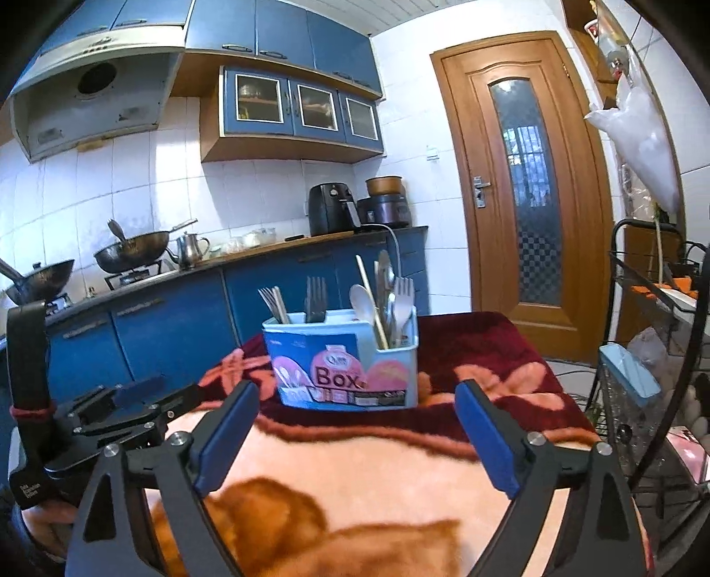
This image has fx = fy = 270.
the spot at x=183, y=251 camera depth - 1004 millimetres.
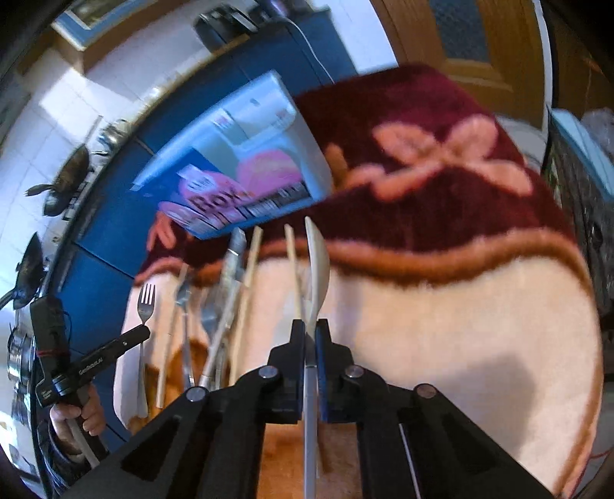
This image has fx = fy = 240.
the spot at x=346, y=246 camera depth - 174 millimetres.
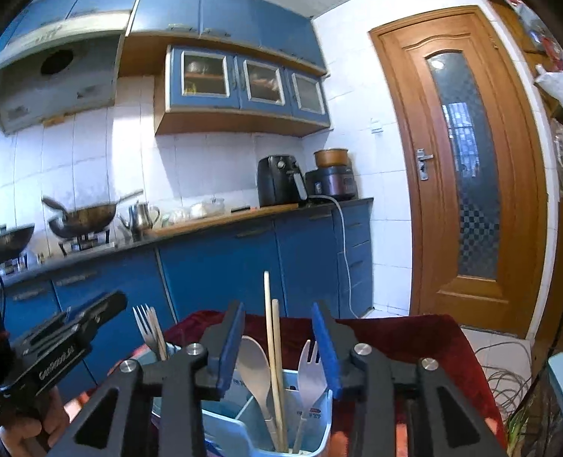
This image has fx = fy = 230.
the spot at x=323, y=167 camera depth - 1380 millimetres.
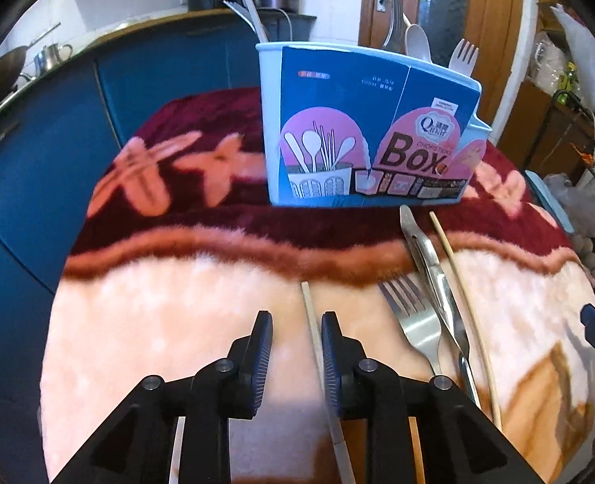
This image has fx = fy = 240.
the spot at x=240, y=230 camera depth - 163 millimetres.
